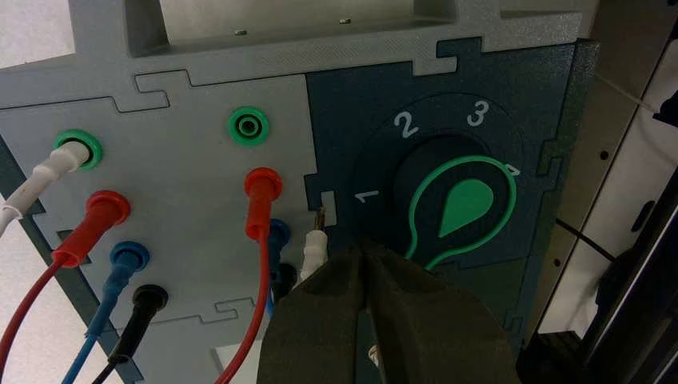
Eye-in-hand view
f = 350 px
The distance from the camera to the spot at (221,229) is 13.9 centimetres.
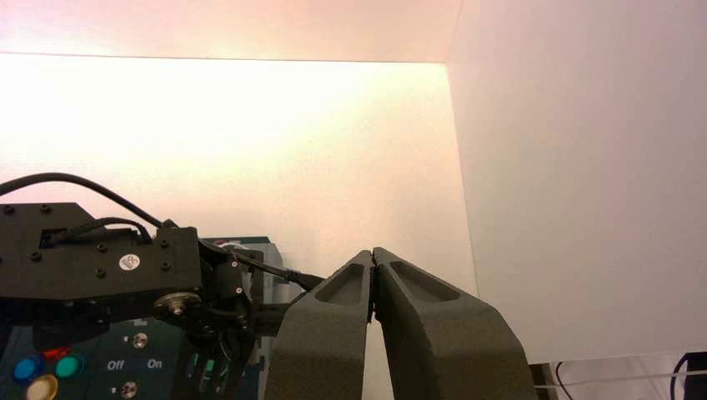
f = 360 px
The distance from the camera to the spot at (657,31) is 24.5 centimetres.
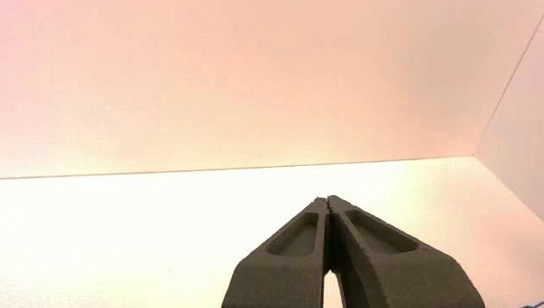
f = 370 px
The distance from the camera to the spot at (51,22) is 55.3 centimetres.
